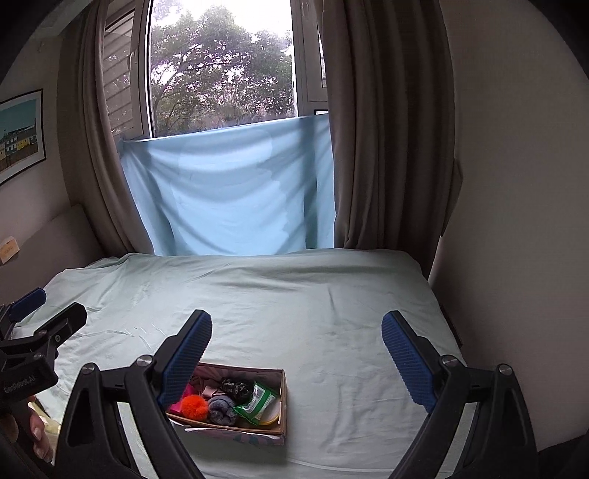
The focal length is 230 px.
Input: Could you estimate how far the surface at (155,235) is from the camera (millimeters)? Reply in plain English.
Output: About 1239 mm.
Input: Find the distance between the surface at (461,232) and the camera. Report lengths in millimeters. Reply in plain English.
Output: The camera is 728 mm from the surface at (461,232).
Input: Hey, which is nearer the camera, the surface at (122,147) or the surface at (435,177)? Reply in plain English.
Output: The surface at (435,177) is closest.
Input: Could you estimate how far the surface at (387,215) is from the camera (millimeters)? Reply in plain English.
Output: Close to 933 mm.
